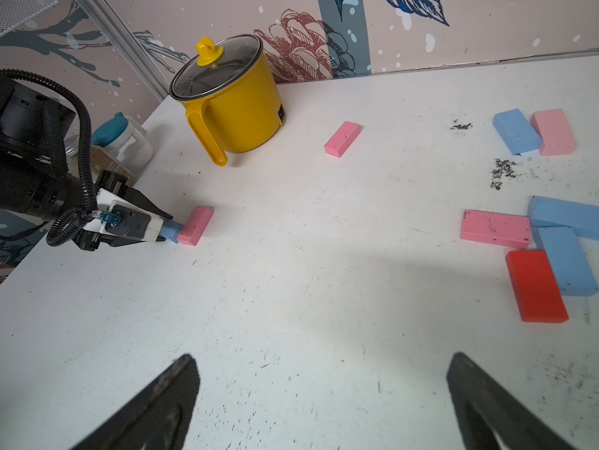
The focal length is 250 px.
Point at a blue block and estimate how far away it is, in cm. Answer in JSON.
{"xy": [555, 239], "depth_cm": 24.4}
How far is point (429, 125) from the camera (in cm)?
38.7
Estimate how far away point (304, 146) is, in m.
0.445
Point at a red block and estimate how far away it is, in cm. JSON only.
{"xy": [540, 303], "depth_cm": 22.3}
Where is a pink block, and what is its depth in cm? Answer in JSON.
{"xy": [495, 228], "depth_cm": 26.5}
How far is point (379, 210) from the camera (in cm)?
33.4
